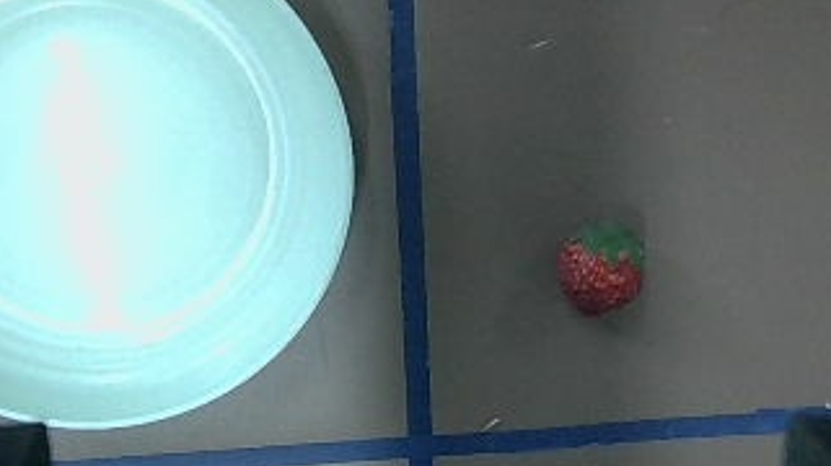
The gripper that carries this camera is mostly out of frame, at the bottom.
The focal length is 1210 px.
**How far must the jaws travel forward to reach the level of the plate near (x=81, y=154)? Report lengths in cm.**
About 29.2 cm.

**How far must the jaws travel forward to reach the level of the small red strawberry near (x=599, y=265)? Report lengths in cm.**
About 28.4 cm.

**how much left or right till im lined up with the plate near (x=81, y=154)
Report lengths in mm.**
110 mm left.

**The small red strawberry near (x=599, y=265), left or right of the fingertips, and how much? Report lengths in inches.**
3.2 in right.

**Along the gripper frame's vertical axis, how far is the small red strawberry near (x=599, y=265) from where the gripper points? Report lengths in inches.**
2.5 in down.

